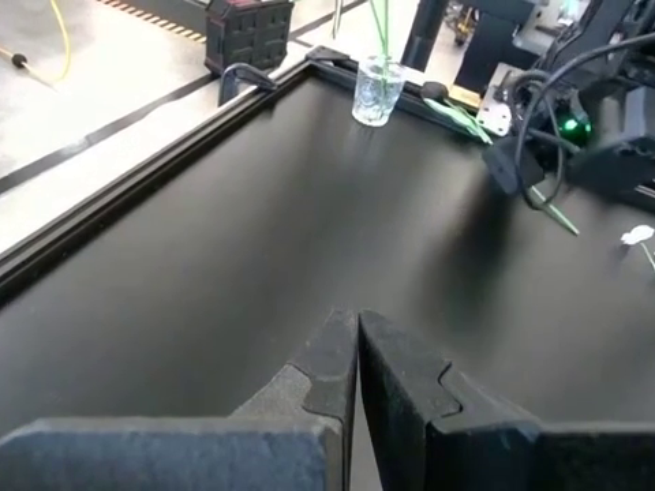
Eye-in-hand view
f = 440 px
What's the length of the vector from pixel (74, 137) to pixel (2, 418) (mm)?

Close to 1806 mm.

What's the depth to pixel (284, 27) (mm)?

That's 2445 mm.

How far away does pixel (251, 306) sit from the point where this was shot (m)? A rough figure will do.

Roughly 0.38 m.

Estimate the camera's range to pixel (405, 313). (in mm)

Approximately 410 mm.

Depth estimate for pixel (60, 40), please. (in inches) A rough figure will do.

About 91 in from the camera.

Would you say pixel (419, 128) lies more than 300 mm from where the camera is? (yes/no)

yes

